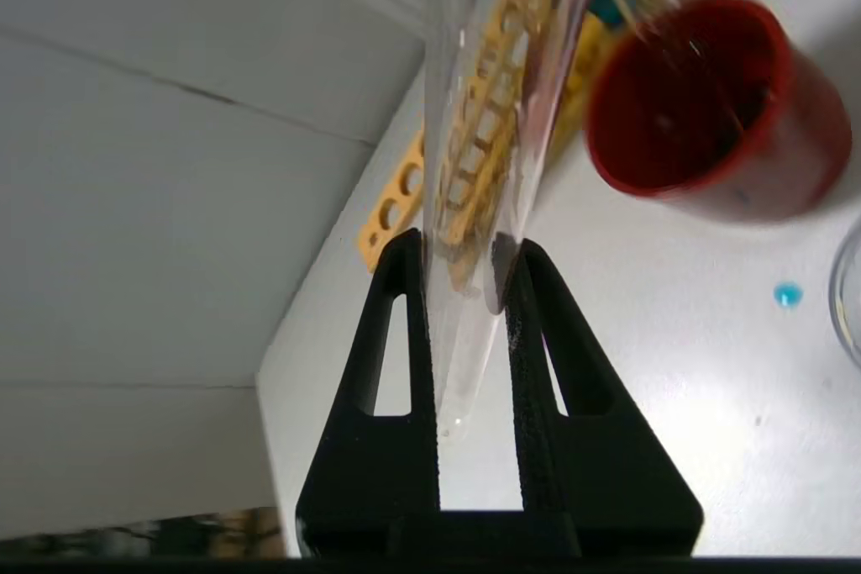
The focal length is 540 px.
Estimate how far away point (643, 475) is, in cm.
7.1
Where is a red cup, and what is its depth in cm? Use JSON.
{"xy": [717, 123], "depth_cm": 26.7}
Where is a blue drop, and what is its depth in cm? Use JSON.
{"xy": [788, 293], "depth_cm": 25.3}
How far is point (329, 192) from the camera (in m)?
0.622
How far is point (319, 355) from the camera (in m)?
0.623
